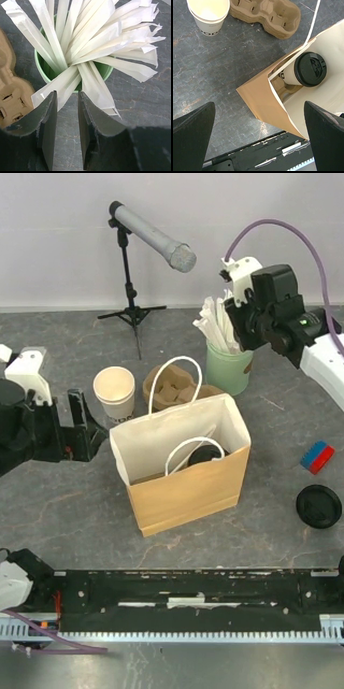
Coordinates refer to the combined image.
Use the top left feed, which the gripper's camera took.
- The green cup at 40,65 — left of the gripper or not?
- yes
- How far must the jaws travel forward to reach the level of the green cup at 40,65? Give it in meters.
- That'd be 0.068 m.
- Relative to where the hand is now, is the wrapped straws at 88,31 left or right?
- Going by the photo, right.
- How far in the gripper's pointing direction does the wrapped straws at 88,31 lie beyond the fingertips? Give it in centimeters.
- Still 6.7 cm.
